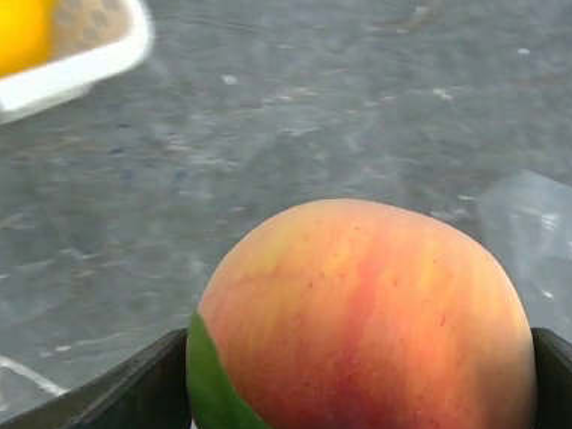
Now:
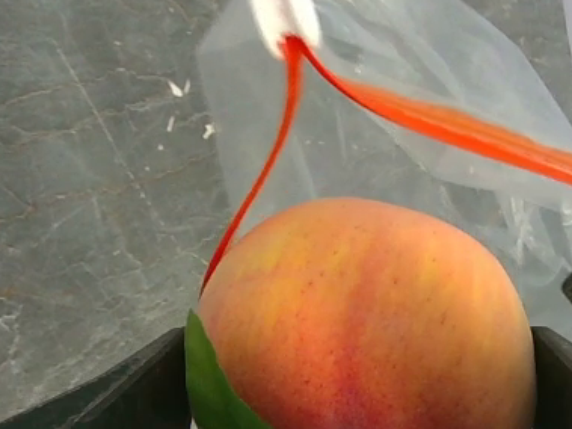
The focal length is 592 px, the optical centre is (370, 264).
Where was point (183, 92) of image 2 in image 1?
hidden
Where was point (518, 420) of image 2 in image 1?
on the gripper
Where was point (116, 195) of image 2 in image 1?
hidden
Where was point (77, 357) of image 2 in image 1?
out of view
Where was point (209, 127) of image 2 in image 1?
hidden
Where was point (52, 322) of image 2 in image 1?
hidden
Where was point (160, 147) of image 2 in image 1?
hidden
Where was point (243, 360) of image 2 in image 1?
moved
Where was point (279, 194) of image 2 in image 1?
hidden
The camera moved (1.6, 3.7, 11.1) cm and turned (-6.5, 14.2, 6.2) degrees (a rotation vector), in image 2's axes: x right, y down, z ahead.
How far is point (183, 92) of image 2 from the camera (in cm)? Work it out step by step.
Match in image 1: hidden, so can't triangulate
Depth by eye ≈ 28.0 cm
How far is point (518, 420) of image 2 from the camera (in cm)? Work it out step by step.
Match in image 1: it moves with the camera, so can't triangulate
Depth by eye ≈ 11.5 cm
